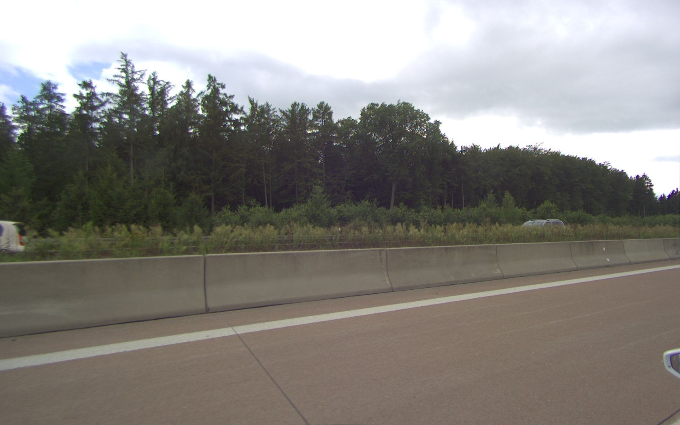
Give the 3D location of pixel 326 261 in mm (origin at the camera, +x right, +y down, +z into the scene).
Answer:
(-299, 831, 6436)

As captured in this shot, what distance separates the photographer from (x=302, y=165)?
71.0 metres

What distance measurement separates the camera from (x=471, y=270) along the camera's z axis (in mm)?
8293

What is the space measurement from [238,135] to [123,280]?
207ft

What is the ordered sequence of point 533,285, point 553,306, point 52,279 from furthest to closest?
point 533,285 → point 553,306 → point 52,279

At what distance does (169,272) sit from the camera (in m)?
5.08

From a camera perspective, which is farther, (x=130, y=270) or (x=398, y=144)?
(x=398, y=144)

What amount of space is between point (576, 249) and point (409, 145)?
209 ft

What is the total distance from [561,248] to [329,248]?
7643 mm

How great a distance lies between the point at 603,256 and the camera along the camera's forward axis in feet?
38.5

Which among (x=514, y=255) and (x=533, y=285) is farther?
(x=514, y=255)

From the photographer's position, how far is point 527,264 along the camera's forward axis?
372 inches

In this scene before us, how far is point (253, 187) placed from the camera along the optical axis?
253 ft

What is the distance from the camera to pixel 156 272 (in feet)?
16.6

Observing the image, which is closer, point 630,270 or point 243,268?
point 243,268

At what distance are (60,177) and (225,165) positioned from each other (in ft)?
89.9

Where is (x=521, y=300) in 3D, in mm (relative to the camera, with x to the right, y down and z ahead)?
(3175, 1454, 6179)

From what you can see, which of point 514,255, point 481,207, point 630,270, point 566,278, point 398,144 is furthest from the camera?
point 398,144

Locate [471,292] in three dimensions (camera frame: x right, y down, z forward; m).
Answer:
(2.48, 1.44, 6.71)

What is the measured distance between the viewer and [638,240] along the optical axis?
43.7 ft

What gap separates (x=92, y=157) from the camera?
177 feet

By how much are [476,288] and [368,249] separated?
232 centimetres

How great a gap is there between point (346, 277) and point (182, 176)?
57478 millimetres
